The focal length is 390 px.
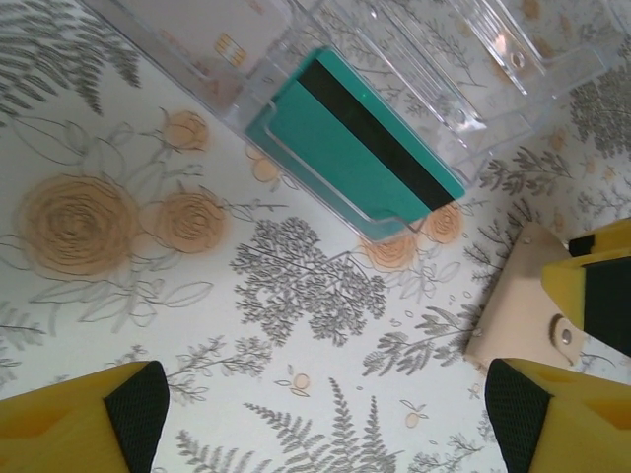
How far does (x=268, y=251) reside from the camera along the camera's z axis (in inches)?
7.09

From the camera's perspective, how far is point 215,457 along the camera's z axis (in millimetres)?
162

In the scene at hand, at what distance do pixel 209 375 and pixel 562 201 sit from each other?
281 millimetres

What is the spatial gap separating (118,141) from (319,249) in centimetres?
10.1

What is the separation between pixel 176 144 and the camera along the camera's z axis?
16.5cm

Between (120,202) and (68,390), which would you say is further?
(120,202)

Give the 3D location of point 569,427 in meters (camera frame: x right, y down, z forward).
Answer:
(0.042, 0.032, 0.064)

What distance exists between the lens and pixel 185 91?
0.552ft

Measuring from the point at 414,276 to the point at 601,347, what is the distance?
7.86 inches

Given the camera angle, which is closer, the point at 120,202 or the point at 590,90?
the point at 120,202

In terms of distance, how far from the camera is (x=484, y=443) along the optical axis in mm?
235

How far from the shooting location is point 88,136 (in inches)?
5.87

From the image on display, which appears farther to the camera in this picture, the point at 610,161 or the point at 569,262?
the point at 610,161

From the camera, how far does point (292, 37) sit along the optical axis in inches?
5.56

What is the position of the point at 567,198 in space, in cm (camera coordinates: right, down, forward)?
(19.4, -3.0, 29.6)

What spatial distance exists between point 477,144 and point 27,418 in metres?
0.184

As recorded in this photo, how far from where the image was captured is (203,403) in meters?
0.161
